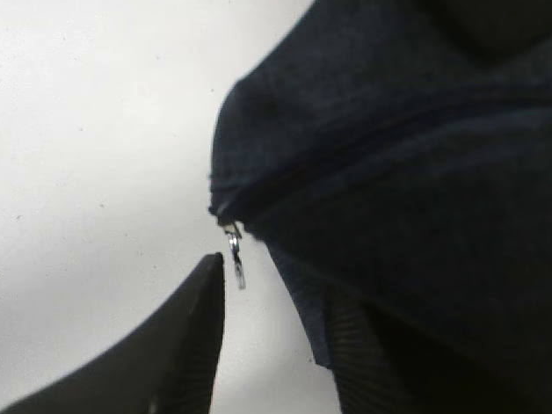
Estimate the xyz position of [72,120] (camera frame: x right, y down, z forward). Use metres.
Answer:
(-0.105, -0.045, 0.224)

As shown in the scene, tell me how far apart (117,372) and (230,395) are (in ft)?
0.407

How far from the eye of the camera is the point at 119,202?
8.22 inches

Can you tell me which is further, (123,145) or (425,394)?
(123,145)

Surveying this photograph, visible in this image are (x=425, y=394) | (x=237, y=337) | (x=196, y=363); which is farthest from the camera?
(x=237, y=337)

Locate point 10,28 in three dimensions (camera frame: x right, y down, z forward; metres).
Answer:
(-0.151, -0.102, 0.245)

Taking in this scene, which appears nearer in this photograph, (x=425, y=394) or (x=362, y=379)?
(x=425, y=394)

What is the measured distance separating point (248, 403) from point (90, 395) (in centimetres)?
13.1

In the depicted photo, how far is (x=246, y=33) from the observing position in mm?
244

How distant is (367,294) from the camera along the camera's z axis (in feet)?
0.307

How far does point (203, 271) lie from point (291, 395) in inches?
3.97

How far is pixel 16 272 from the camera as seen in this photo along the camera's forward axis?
198 millimetres

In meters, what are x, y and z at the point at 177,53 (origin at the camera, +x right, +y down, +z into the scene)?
(-0.055, -0.086, 0.239)

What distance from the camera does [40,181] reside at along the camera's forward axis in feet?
0.698

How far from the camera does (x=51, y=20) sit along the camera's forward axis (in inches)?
9.72

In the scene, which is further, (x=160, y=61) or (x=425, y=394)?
(x=160, y=61)

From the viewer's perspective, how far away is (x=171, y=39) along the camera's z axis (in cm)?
24.2

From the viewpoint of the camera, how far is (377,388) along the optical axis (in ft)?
0.246

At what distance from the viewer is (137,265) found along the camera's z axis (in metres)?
0.199

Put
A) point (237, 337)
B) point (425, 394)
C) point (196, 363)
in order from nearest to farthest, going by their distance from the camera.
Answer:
point (425, 394) → point (196, 363) → point (237, 337)

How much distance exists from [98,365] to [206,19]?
0.728 feet

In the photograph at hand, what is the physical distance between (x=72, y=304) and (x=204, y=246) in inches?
2.42

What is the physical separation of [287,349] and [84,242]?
0.105 metres
